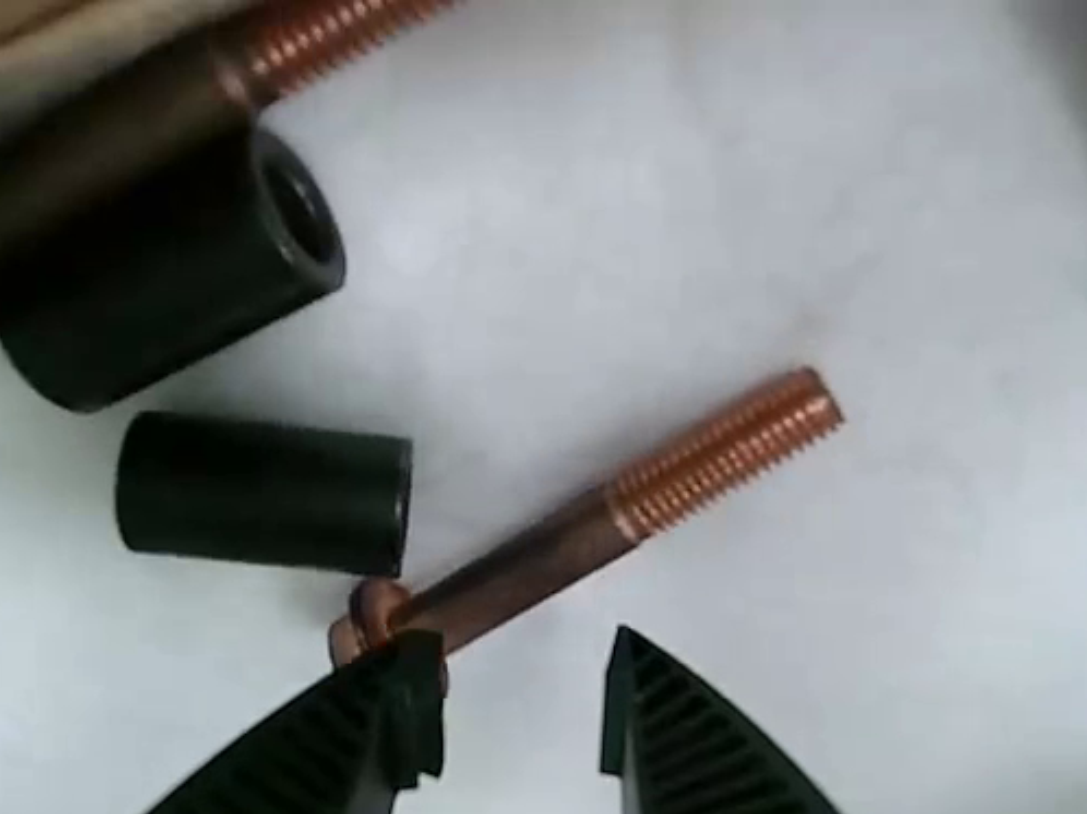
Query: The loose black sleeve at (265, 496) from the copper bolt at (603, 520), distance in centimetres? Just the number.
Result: 4.6
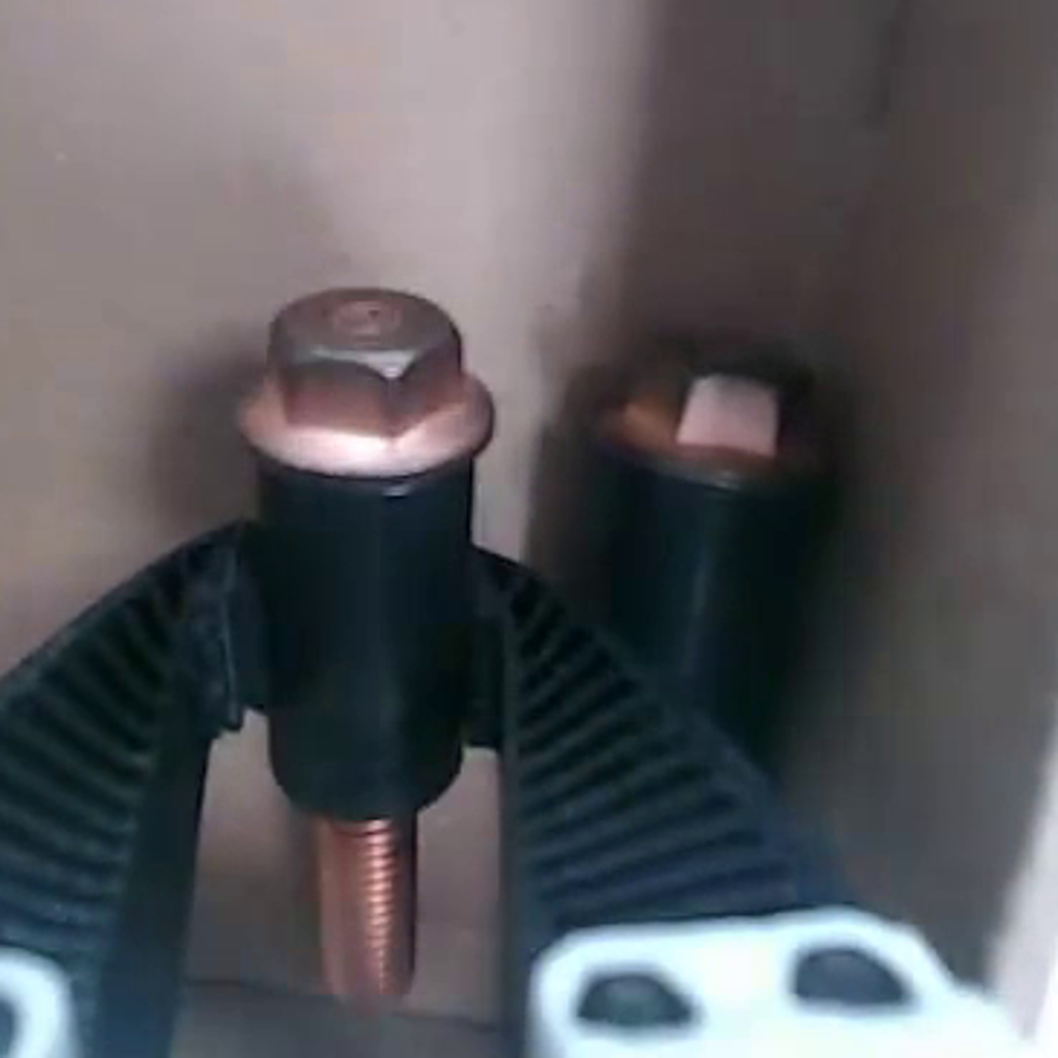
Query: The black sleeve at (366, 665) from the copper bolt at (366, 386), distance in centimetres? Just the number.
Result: 2.8
